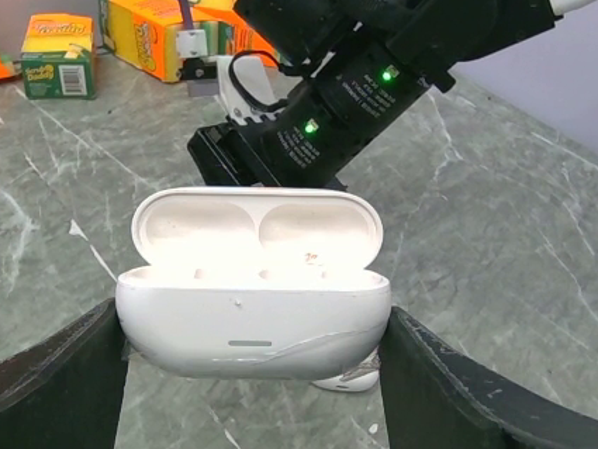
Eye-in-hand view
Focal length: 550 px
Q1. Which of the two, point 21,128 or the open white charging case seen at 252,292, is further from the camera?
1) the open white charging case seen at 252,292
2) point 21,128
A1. 2

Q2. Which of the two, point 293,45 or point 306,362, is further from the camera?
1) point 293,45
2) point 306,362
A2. 1

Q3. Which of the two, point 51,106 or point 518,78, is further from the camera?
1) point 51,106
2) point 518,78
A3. 2

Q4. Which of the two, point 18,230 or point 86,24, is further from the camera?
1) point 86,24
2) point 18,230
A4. 1

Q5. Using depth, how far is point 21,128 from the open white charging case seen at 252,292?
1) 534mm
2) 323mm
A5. 1

